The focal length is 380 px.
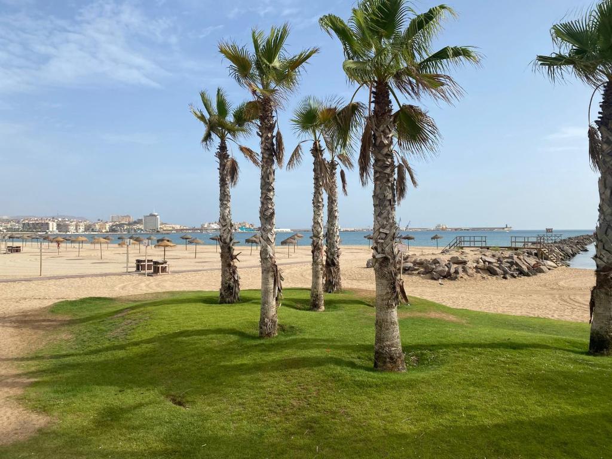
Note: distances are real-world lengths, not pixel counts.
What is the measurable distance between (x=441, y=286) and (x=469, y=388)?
18190mm

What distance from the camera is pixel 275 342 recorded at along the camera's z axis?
7.91m

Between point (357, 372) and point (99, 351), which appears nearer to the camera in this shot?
point (357, 372)

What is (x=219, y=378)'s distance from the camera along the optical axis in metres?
6.47

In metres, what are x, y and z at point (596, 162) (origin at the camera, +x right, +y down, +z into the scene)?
(6.06, -1.40, 7.86)

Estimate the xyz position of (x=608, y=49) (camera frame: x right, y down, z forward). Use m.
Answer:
(5.56, -3.31, 6.93)

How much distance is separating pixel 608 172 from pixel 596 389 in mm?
4128

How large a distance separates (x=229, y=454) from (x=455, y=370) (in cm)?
381

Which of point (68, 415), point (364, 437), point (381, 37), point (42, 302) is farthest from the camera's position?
point (42, 302)

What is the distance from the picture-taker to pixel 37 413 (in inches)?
222

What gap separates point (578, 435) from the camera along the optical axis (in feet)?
14.4

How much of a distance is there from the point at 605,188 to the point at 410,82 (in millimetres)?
4311

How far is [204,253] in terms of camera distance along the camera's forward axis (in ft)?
170

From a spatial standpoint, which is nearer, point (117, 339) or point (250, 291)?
point (117, 339)

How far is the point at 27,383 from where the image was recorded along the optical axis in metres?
6.87

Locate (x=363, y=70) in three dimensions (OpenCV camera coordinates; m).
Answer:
(0.94, -2.61, 6.17)

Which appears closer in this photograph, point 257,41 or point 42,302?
point 257,41

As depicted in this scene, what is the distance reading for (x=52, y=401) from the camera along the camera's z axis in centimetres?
600

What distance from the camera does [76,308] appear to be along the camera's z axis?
13680 millimetres

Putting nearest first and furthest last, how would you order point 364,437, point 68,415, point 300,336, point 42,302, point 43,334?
point 364,437 < point 68,415 < point 300,336 < point 43,334 < point 42,302

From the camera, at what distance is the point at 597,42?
7.16 metres

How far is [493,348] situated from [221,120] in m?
10.5

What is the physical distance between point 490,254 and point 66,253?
158ft
